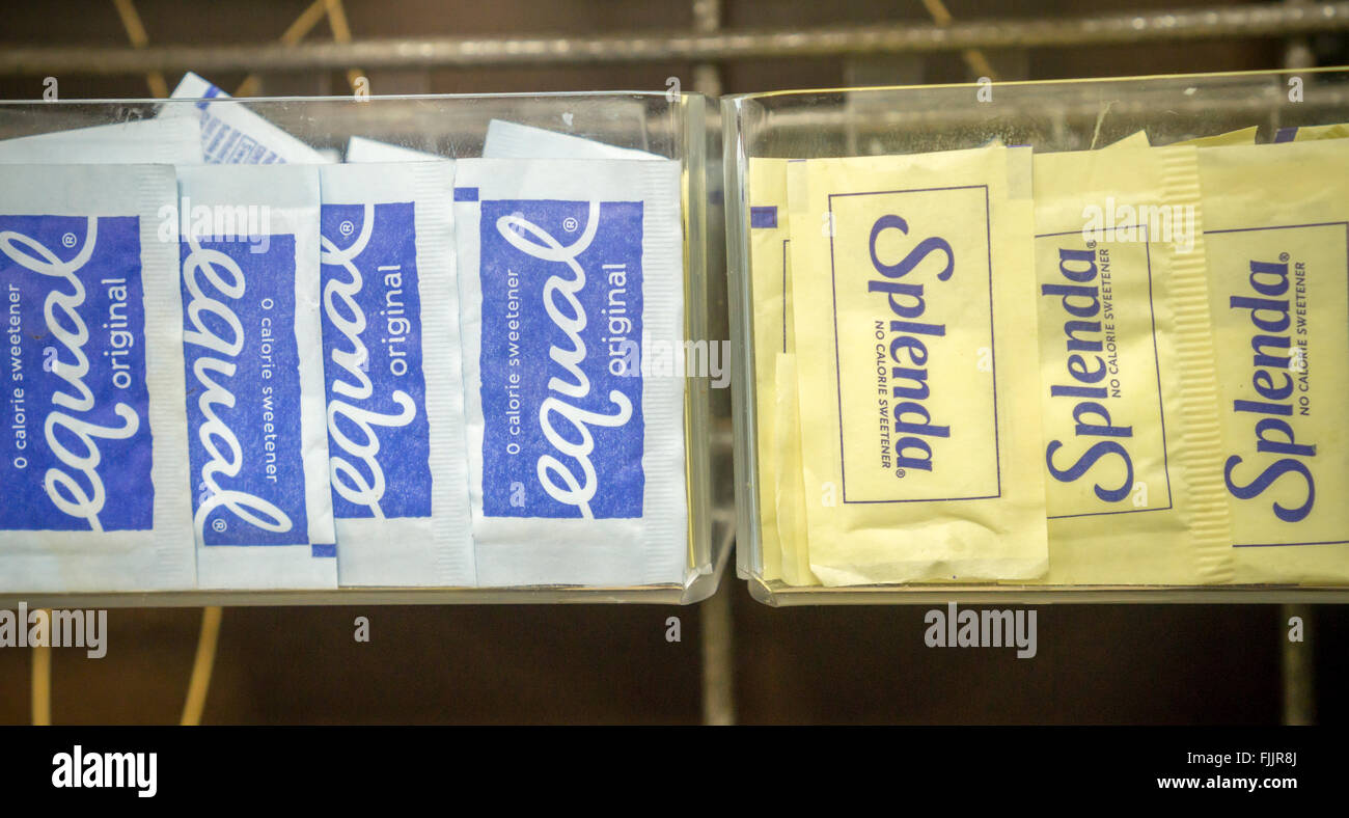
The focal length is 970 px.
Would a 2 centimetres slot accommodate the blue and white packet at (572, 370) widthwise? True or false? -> false
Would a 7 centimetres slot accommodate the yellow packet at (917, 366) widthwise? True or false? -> true
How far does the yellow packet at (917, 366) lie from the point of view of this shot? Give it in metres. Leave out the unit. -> 0.142
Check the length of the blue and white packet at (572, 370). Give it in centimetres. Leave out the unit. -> 6.3
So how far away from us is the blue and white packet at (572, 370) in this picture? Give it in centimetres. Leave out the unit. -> 14.3
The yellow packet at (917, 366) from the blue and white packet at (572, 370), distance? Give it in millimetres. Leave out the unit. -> 51
